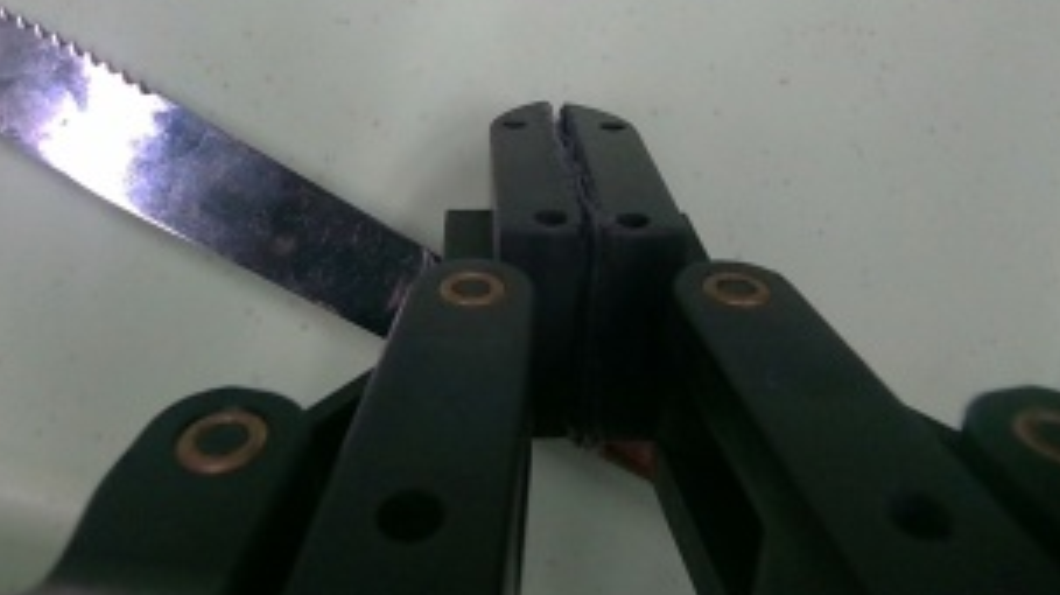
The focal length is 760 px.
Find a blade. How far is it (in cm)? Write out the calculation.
Pixel: (145, 155)
Edges: (61, 170), (118, 70)
Size in pixels = √((118 - 61)² + (170 - 70)²) = 115 px
Physical size ≈ 1.6 cm
Distance = focal length · physical size / size in pixels = 760 · 1.6 / 115 = 10.6 cm
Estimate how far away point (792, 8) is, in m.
0.12
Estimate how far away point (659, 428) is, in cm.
8.2
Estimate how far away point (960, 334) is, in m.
0.12
